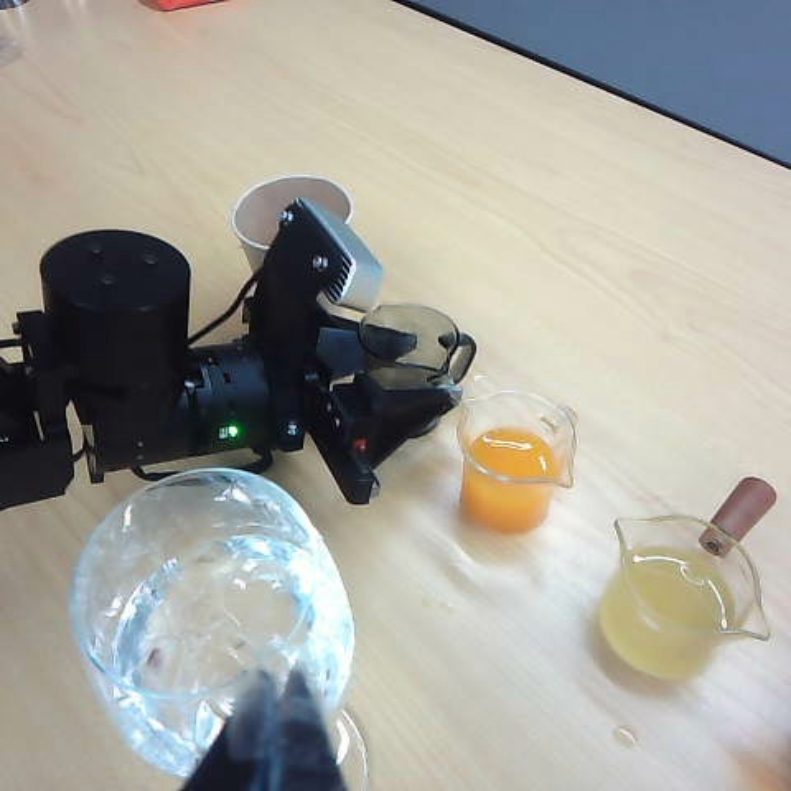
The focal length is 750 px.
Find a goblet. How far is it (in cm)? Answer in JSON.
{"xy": [210, 636], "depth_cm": 21.2}
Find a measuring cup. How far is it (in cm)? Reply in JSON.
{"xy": [414, 345], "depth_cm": 43.6}
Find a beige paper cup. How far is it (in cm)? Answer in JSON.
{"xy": [257, 221], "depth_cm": 47.7}
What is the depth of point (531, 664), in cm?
37.1
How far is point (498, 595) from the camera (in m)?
0.394
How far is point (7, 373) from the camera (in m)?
0.315
